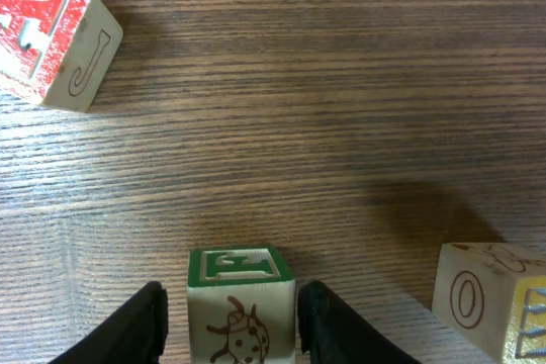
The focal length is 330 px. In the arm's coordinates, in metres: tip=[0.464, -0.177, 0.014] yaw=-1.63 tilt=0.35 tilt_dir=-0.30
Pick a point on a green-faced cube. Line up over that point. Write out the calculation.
Green-faced cube: at (241, 278)
Going straight down, the gripper lands at: (235, 299)
Error right in the image ≈ 0.001 m
Error up in the image ≈ 0.009 m
Image right, in the arm's axes = (cos(yaw), sin(yaw)) = (cos(-1.63), sin(-1.63)) = (-0.059, -0.998)
Image up, in the arm's axes = (-sin(yaw), cos(yaw)) = (0.998, -0.059)
Move = error right · image right + error up · image up = 0.001 · (-0.059, -0.998) + 0.009 · (0.998, -0.059) = (0.009, -0.002) m
New position = tip + move = (0.464, -0.177) + (0.009, -0.002) = (0.473, -0.179) m
Distance to move = √(0.009² + (-0.002)²) = 0.009 m
Lined up to begin with (within 0.02 m)? 0.009 < 0.02, so yes
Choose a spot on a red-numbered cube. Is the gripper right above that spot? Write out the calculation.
Red-numbered cube: at (38, 44)
Going straight down, the gripper lands at: (235, 299)
Error right in the image ≈ -0.046 m
Error up in the image ≈ 0.067 m
Image right, in the arm's axes = (cos(yaw), sin(yaw)) = (cos(-1.63), sin(-1.63)) = (-0.059, -0.998)
Image up, in the arm's axes = (-sin(yaw), cos(yaw)) = (0.998, -0.059)
Move = error right · image right + error up · image up = -0.046 · (-0.059, -0.998) + 0.067 · (0.998, -0.059) = (0.070, 0.042) m
New position = tip + move = (0.464, -0.177) + (0.070, 0.042) = (0.534, -0.135) m
Distance to move = √(0.070² + 0.042²) = 0.082 m
Lined up (within 0.02 m)? 0.082 ≥ 0.02, so no
